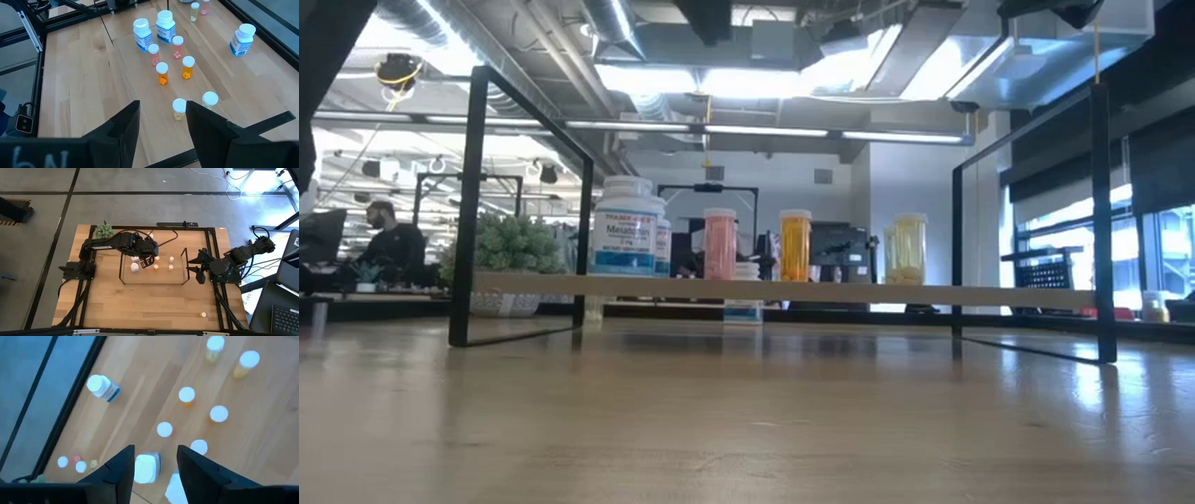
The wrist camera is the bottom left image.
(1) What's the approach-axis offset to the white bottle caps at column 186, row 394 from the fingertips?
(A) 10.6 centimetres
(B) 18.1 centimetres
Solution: (B) 18.1 centimetres
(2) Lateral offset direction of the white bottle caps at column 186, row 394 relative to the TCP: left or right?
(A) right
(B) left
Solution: (A) right
